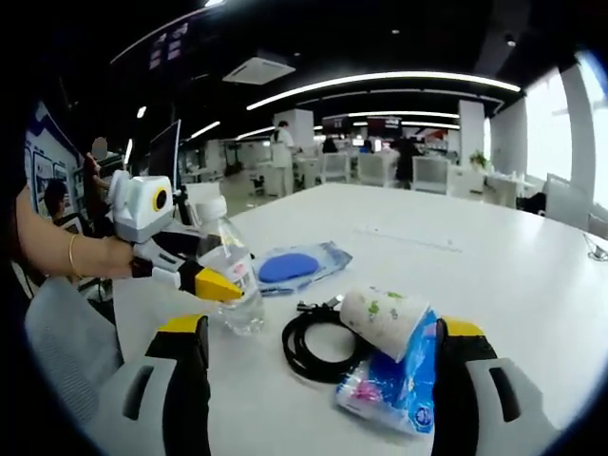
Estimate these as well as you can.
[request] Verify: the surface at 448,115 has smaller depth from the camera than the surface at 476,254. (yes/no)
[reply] No
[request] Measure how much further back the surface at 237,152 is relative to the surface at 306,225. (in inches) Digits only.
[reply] 183.3
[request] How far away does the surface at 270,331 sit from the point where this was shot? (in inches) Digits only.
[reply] 9.4
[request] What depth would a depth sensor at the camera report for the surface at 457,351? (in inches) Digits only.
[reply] 2.4
